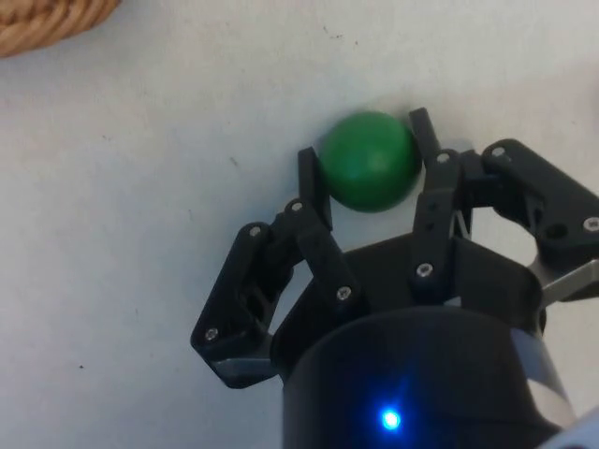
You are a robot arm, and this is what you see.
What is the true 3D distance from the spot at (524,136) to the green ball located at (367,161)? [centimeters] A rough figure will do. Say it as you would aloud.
Nine centimetres
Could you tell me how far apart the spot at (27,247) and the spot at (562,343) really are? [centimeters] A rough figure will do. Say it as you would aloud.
Thirty-one centimetres
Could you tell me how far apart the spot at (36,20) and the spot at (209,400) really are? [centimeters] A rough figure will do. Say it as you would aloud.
Twenty-six centimetres
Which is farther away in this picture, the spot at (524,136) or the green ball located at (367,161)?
The spot at (524,136)
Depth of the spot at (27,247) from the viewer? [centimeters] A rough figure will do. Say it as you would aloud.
Twenty-nine centimetres
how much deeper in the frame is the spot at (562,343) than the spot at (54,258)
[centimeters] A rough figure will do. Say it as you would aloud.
Six centimetres
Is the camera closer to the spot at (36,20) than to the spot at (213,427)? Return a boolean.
True
